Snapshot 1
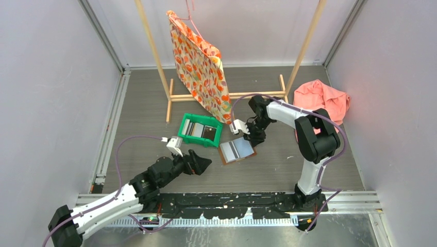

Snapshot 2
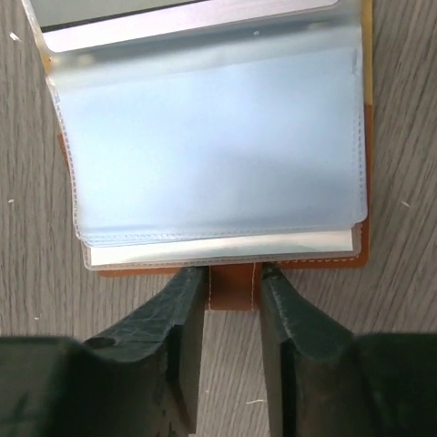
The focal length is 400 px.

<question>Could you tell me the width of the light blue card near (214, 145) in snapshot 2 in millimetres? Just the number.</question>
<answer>57</answer>
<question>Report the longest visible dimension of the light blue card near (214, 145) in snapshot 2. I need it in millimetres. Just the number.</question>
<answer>92</answer>
